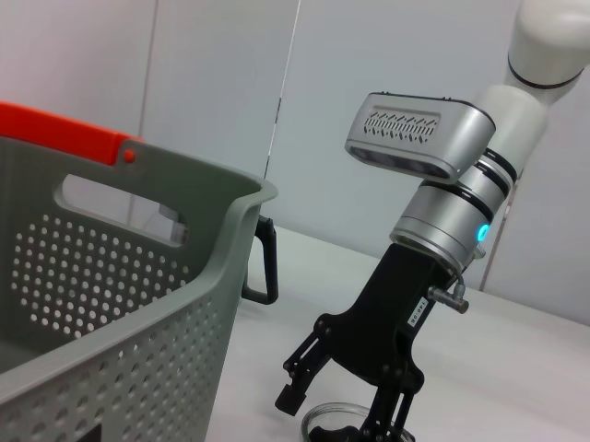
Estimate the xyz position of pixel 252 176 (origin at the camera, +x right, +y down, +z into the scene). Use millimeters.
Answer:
(-22, -30, 343)

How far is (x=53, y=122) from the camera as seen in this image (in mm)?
399

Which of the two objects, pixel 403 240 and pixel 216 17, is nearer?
pixel 403 240

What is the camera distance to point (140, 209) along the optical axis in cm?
61.7

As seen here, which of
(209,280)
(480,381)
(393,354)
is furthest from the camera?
(480,381)

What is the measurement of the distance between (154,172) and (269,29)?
498 mm

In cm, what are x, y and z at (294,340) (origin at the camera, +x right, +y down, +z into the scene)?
(0.6, 11.6, 56.2)

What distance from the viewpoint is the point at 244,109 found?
802 millimetres

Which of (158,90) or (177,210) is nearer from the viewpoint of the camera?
(177,210)

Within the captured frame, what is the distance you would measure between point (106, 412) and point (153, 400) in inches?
1.42

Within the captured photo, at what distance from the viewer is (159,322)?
22.8cm

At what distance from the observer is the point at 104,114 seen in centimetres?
52.4

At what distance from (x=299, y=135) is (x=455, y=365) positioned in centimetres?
47.4

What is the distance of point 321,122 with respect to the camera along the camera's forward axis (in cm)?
90.6

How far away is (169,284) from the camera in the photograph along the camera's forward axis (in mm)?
382

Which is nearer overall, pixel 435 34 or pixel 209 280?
pixel 209 280

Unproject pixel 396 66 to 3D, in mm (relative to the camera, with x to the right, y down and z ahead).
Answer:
(162, -238, 846)

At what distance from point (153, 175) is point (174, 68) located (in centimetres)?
26.8

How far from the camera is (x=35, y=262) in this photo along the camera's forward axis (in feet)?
1.381

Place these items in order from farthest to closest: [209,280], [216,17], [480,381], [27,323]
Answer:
[216,17], [480,381], [27,323], [209,280]

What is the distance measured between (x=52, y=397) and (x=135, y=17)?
0.426m

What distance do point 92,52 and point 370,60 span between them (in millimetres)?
482

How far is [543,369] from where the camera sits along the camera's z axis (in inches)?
24.44
